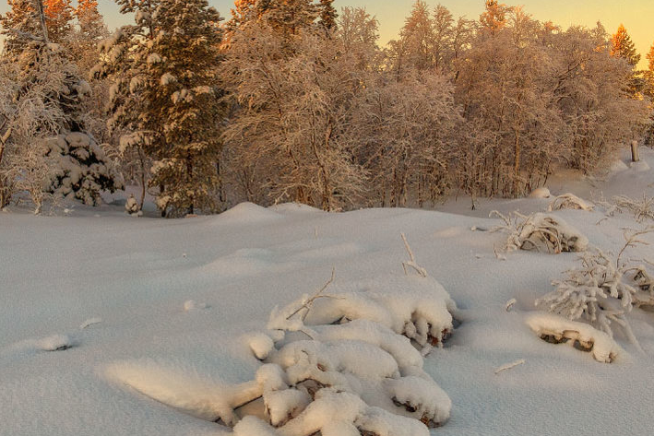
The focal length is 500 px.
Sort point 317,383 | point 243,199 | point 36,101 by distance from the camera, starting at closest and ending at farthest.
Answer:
point 317,383 → point 36,101 → point 243,199

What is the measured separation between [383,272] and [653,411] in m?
2.21

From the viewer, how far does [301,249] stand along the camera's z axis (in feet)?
20.9

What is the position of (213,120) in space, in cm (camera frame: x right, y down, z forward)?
(-481, -410, 2044)

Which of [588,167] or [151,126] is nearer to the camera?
[151,126]

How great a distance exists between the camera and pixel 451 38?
33087 mm

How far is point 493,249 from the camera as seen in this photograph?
5430 mm

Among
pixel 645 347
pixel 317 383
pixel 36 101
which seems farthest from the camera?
pixel 36 101

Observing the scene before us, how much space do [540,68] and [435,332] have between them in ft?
93.9

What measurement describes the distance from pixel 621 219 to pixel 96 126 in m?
26.7

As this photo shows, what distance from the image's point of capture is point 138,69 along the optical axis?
64.1ft

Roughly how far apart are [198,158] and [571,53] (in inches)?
962

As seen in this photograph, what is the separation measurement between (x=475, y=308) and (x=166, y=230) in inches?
295

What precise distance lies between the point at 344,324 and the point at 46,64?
16.5m

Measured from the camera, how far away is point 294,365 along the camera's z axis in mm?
2367

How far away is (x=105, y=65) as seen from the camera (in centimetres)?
2029

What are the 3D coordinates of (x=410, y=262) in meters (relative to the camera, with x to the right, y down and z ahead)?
(0.72, 0.40, 4.73)

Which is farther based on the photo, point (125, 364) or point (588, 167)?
point (588, 167)

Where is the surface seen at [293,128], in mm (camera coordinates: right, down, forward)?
(-1407, -3531, 19797)

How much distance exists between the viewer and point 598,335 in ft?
11.9

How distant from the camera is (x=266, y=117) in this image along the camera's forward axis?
2003 cm

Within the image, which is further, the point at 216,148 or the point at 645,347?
the point at 216,148

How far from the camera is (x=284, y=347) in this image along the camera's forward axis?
100 inches
